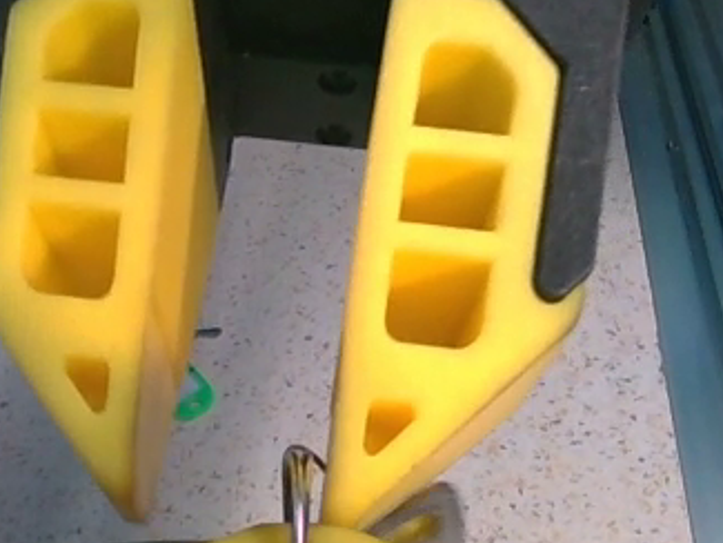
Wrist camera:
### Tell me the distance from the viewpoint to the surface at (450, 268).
About 9.6 centimeters

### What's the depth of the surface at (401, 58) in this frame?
About 9.7 centimeters

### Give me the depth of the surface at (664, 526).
About 31.4 centimeters

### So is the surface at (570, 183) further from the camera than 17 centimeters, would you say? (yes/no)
No

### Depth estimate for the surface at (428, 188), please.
About 10.0 centimeters

